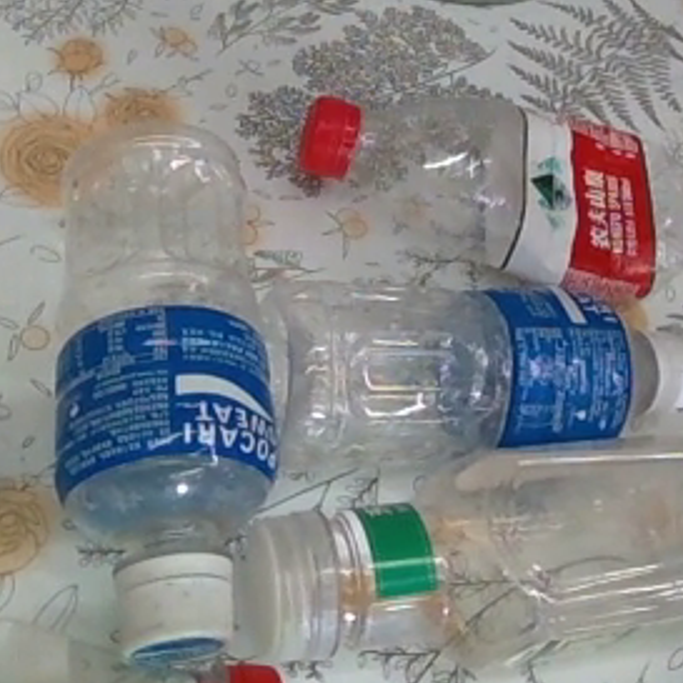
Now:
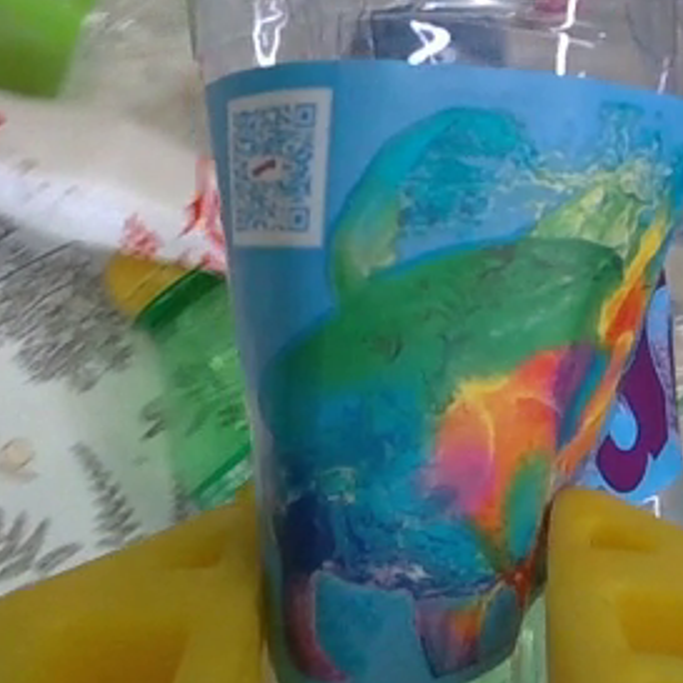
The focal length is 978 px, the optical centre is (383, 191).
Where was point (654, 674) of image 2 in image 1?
on the gripper
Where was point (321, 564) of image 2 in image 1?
moved
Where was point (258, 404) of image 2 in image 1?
moved
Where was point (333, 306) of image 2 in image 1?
out of view
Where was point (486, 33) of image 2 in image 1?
out of view
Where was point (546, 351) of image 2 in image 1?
out of view
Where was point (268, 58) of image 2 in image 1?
out of view
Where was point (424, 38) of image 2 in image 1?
out of view
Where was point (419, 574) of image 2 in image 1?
out of view
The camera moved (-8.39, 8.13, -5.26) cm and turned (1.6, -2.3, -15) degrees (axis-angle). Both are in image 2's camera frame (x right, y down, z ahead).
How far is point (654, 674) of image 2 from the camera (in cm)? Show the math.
Match in image 1: it moves with the camera, so can't triangulate
Depth ≈ 6.1 cm
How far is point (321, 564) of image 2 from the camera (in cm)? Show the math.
Match in image 1: it moved, so can't triangulate
Depth ≈ 7.2 cm
